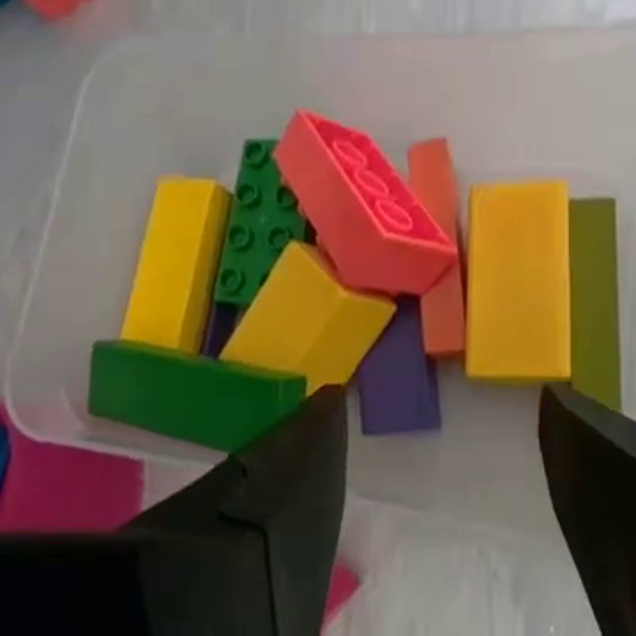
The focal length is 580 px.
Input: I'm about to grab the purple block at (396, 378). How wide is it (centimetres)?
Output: Maybe 2.4 cm.
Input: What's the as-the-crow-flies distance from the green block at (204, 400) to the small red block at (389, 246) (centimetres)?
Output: ~6.9 cm
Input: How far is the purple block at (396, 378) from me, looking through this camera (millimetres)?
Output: 193 mm.
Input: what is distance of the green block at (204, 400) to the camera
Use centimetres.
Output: About 16.7 cm.
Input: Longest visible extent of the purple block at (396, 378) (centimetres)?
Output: around 3.7 cm
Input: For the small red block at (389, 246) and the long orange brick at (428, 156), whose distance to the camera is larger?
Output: I'd go with the long orange brick.
